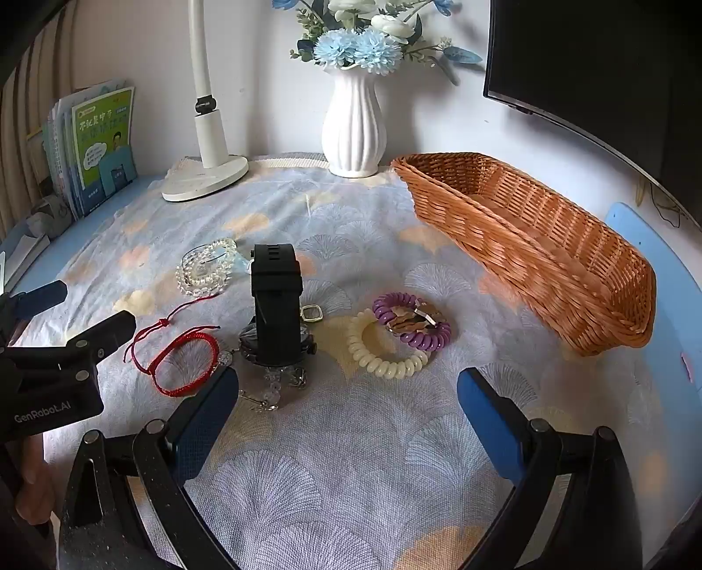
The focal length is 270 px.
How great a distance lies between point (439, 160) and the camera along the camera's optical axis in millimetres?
283

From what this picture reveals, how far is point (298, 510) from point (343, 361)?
0.305ft

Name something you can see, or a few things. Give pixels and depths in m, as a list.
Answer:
- wicker basket (549, 263): 0.138 m

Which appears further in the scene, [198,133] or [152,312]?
[198,133]

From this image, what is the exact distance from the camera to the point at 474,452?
117 millimetres

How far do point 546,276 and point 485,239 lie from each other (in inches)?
2.57

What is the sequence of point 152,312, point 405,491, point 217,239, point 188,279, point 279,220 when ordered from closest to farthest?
point 405,491
point 152,312
point 188,279
point 217,239
point 279,220

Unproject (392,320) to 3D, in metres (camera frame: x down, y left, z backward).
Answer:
(0.018, -0.027, -0.167)

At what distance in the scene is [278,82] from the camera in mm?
355

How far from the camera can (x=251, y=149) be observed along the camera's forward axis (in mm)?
453

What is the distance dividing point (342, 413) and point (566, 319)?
0.173 meters

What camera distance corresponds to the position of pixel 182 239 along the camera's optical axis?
0.260 metres

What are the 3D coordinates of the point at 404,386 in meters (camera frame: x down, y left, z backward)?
(0.055, -0.033, -0.150)

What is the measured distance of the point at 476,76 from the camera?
11.61 inches

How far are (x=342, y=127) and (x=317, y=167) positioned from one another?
0.091 meters

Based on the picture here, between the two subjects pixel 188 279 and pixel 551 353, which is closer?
pixel 551 353

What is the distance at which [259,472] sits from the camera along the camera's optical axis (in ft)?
0.362

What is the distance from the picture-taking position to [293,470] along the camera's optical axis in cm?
11.3
